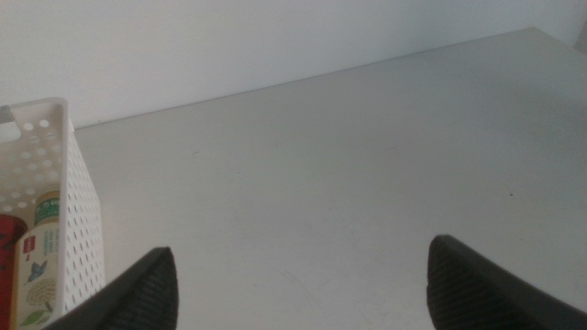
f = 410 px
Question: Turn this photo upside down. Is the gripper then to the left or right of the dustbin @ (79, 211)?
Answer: left

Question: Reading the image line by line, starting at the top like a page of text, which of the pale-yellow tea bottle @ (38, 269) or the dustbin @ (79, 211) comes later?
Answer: the pale-yellow tea bottle

